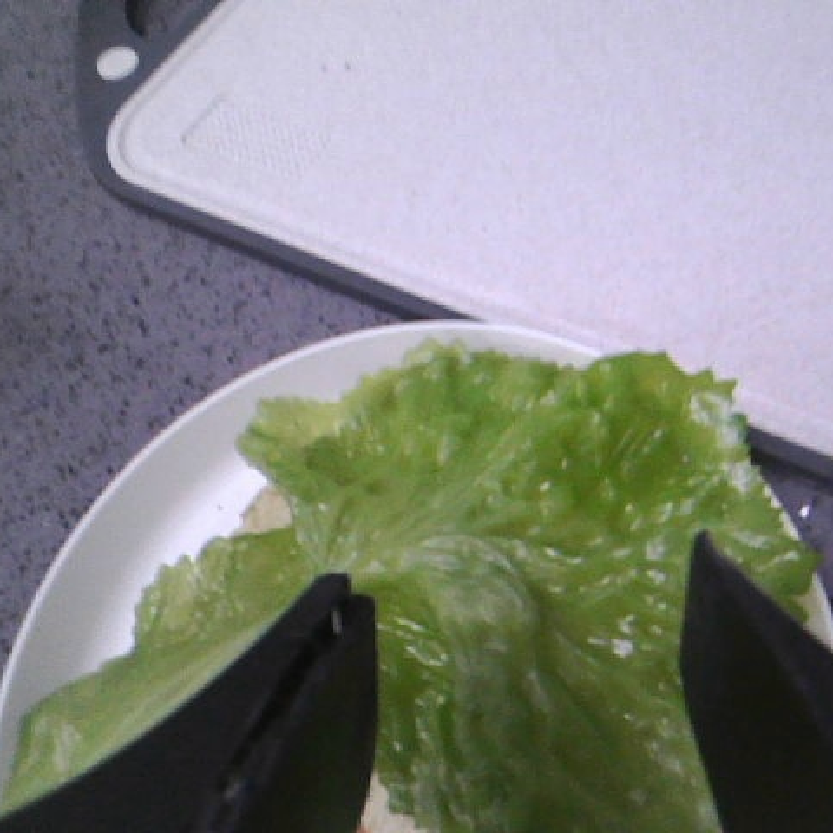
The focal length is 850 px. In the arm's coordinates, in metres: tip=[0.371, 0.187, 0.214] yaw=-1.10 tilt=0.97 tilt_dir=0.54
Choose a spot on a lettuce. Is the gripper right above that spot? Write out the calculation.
Lettuce: pixel (512, 573)
Where the gripper would land: (560, 725)
Offset right in the image: about -0.007 m
Offset up in the image: about 0.027 m
Image right, in the arm's axes = (cos(yaw), sin(yaw)) = (cos(-1.10), sin(-1.10)) = (0.454, -0.891)
Image up, in the arm's axes = (-sin(yaw), cos(yaw)) = (0.891, 0.454)
Move = offset right * image right + offset up * image up = -0.007 * (0.454, -0.891) + 0.027 * (0.891, 0.454) = (0.021, 0.018) m
Target = tip + move = (0.371, 0.187) + (0.021, 0.018) = (0.392, 0.205) m
Distance to move = sqrt(0.021^2 + 0.018^2) = 0.028 m
Lined up (within 0.02 m)? 0.028 >= 0.02, so no
